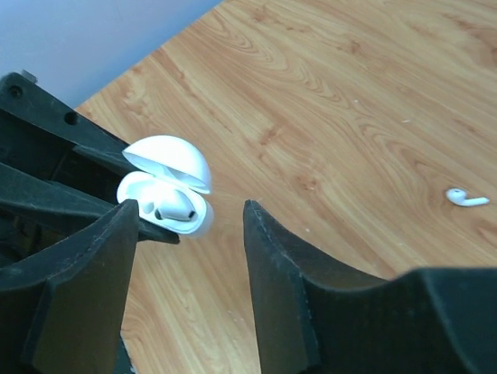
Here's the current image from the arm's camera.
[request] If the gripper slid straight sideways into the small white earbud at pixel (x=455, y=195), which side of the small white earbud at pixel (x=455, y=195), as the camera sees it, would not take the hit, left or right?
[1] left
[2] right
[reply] 2
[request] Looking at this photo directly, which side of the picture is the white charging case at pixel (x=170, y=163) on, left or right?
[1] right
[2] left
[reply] 2
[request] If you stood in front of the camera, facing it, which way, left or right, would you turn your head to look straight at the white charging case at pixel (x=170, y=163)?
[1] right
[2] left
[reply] 1
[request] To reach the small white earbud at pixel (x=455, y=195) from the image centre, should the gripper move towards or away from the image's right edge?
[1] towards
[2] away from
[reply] 1
